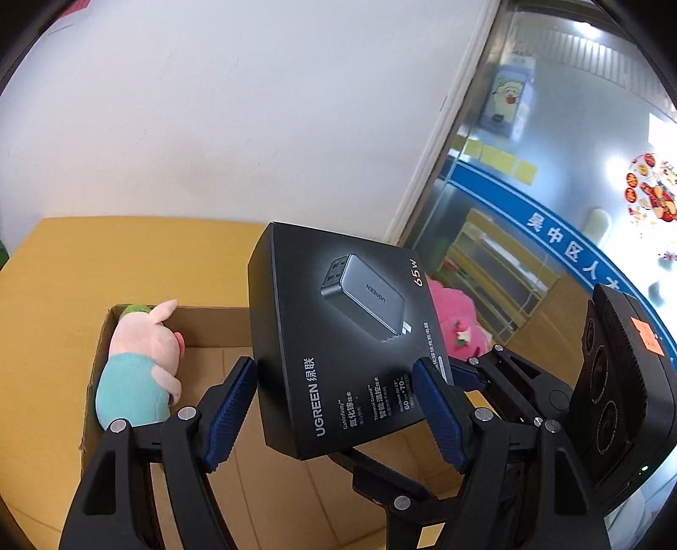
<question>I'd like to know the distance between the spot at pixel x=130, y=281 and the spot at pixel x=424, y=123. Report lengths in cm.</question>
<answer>100.9 cm</answer>
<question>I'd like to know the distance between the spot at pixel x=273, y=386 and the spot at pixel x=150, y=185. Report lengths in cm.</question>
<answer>76.6 cm</answer>
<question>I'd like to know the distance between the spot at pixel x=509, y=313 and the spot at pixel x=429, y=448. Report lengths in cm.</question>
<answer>60.8 cm</answer>
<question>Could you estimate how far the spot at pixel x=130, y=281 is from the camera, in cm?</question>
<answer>41.7 cm</answer>
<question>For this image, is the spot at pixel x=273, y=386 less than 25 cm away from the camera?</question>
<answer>yes</answer>
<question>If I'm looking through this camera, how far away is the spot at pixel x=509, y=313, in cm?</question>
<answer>71.9 cm</answer>
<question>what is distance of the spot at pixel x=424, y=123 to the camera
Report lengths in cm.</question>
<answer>75.9 cm</answer>
